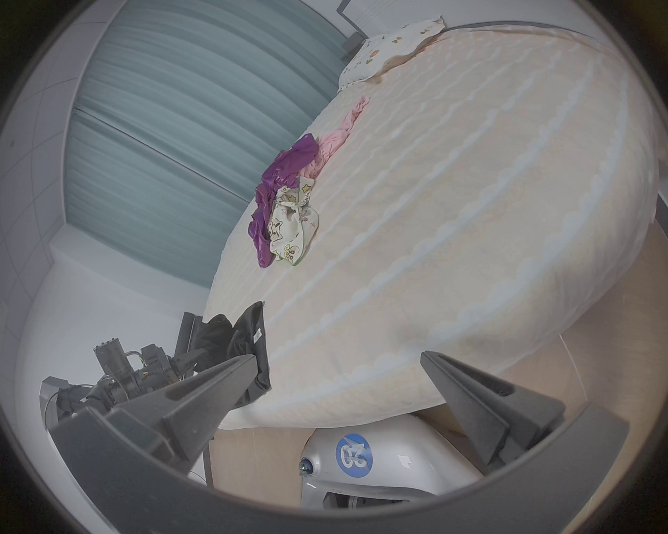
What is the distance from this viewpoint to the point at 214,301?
0.887m

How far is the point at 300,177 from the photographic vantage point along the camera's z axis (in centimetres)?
42.6

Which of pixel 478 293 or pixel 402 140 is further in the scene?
pixel 402 140

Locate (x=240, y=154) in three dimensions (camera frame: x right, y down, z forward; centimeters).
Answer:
(-82.6, -99.8, 133.1)

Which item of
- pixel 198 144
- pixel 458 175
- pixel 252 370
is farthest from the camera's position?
pixel 198 144

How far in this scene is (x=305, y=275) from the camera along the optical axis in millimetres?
305

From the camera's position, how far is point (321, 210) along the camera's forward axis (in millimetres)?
358

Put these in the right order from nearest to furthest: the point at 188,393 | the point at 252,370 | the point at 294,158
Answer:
the point at 188,393 < the point at 252,370 < the point at 294,158

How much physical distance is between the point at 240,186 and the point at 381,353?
74.42 inches

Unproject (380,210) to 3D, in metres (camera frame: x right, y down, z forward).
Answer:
(0.063, -0.077, 0.233)

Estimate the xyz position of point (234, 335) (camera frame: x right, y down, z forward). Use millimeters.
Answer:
(-217, 149, 352)

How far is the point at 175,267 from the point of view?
1984mm

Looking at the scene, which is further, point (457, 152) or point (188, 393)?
point (457, 152)

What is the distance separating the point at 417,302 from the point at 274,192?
41.2 centimetres

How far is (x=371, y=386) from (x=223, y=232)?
2206 mm

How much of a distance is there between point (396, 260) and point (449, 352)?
102mm

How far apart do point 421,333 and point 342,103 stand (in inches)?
37.27

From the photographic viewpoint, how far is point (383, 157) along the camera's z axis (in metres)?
0.274

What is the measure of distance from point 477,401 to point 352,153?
441 millimetres

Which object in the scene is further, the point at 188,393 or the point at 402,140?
the point at 402,140

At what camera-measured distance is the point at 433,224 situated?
6.57 inches

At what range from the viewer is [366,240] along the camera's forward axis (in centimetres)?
23.1

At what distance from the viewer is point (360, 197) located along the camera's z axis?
275mm
